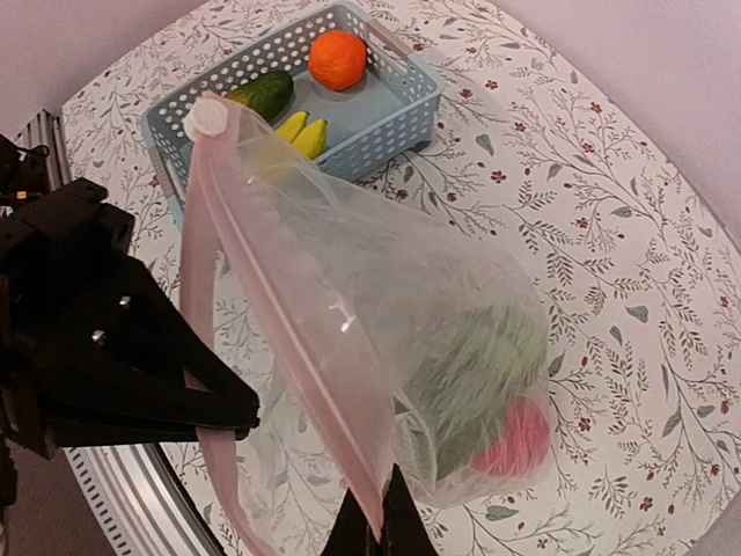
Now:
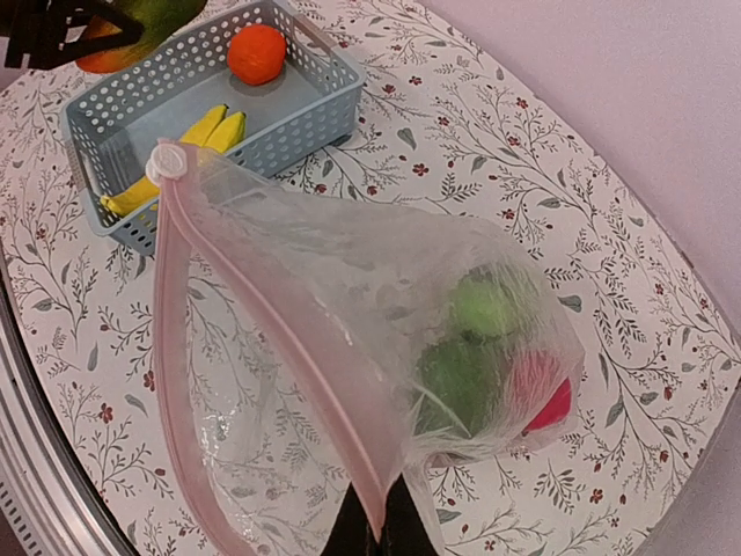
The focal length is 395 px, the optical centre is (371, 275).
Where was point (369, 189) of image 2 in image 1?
[449, 196]
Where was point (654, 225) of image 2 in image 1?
[723, 235]
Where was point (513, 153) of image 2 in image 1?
[587, 160]
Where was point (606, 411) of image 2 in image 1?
[663, 422]
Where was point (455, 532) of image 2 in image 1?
[511, 528]
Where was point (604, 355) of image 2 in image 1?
[667, 366]
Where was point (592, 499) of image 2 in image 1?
[642, 507]
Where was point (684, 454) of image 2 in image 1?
[735, 469]
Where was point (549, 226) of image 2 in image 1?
[621, 235]
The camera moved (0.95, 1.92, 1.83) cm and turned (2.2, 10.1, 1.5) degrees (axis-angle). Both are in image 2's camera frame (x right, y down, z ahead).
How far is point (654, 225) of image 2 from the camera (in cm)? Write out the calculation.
Match in image 1: (723, 235)
Lens distortion: too large to triangulate
Estimated depth: about 42.7 cm
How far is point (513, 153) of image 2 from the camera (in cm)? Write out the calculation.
Match in image 1: (587, 160)
Lens distortion: too large to triangulate
Estimated depth: about 43.8 cm
